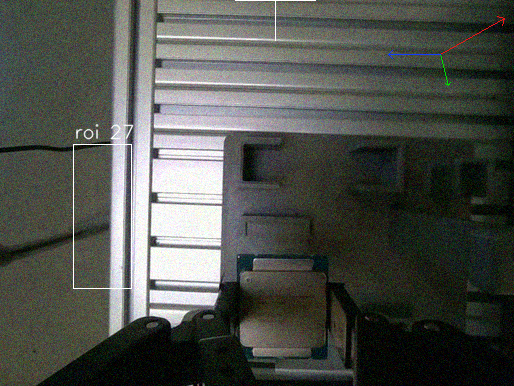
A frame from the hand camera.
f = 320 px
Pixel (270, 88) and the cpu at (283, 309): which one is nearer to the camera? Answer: the cpu at (283, 309)
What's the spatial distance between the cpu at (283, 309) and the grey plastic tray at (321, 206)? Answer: 0.138 metres
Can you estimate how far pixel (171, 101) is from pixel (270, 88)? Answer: 0.088 metres
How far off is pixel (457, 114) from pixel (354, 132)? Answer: 0.092 metres
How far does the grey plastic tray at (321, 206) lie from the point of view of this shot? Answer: 0.276 metres
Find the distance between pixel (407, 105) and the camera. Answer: 0.278 metres
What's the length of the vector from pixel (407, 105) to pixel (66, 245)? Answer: 1.200 metres
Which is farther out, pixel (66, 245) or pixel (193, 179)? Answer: pixel (66, 245)
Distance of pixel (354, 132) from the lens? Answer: 0.279 metres
